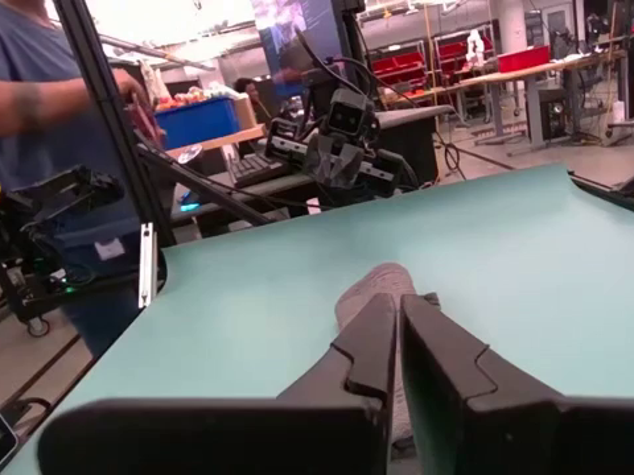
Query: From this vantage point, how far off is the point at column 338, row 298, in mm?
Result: Roughly 533 millimeters.
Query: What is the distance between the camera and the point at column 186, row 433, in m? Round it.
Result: Roughly 0.04 meters.
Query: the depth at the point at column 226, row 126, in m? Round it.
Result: Roughly 1.73 meters.
